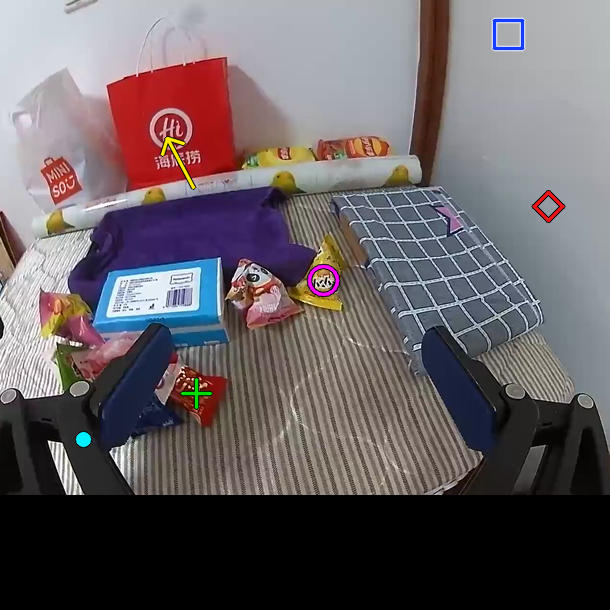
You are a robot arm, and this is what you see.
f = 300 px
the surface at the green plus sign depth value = 10.0 inches
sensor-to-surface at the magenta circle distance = 13.9 inches
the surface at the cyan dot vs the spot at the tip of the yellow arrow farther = the spot at the tip of the yellow arrow
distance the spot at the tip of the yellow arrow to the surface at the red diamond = 28.3 inches
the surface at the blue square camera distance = 13.6 inches
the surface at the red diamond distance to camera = 15.4 inches
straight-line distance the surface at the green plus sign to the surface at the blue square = 29.0 inches
